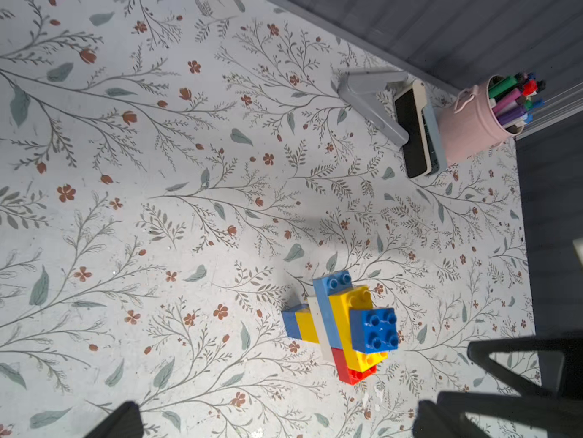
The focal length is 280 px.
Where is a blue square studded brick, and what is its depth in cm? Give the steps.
Location: (373, 323)
Edge pixels: (351, 332), (396, 329)
Apparent size = sqrt((396 - 351)^2 + (332 - 329)^2) = 45 px
Real size: about 3.6 cm
Distance from the camera = focal length * real size / apparent size = 280 * 3.6 / 45 = 22.4 cm
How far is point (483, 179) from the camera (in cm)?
58.0
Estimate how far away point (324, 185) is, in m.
0.42
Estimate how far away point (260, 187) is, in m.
0.38
